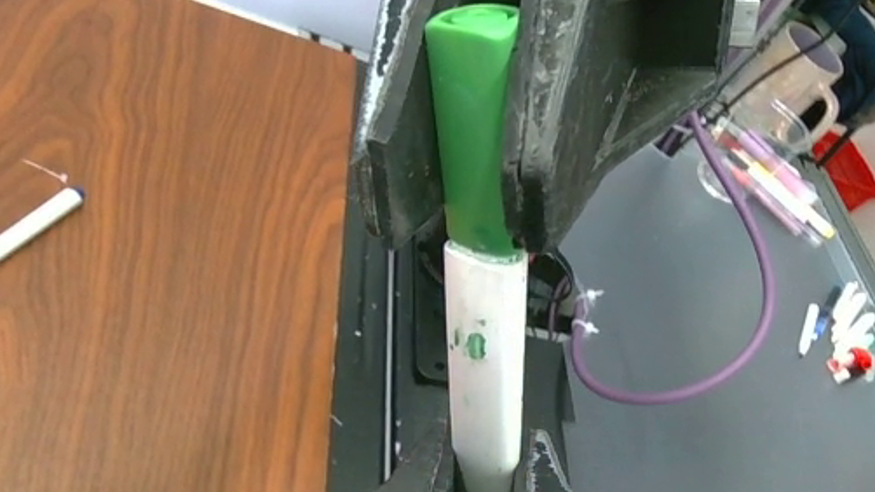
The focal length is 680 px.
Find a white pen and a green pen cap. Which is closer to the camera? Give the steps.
White pen: pixel (25, 229), depth ≈ 36.3 cm
Green pen cap: pixel (471, 41), depth ≈ 8.0 cm
Depths: 8.0 < 36.3
Closer to the camera: green pen cap
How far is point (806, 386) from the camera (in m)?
0.608
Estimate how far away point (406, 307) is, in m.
0.455
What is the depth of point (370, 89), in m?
0.082
